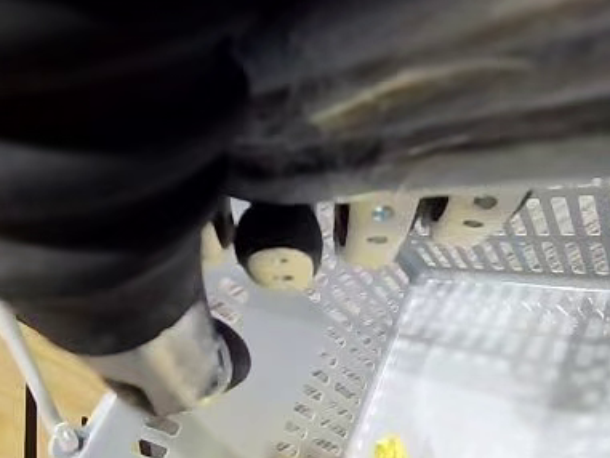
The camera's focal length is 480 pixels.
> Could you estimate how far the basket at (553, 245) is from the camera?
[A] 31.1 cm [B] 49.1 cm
[A] 31.1 cm
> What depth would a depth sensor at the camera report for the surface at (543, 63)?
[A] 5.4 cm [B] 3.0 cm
[A] 5.4 cm
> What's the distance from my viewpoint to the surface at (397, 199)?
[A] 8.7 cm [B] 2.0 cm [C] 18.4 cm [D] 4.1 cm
[A] 8.7 cm
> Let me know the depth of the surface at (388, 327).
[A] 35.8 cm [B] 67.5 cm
[A] 35.8 cm
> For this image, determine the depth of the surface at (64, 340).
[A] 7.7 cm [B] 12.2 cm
[A] 7.7 cm
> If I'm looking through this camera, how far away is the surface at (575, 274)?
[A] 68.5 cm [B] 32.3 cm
[B] 32.3 cm
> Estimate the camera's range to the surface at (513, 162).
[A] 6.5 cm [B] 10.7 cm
[A] 6.5 cm
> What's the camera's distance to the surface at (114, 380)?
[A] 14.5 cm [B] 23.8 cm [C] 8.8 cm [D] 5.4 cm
[C] 8.8 cm
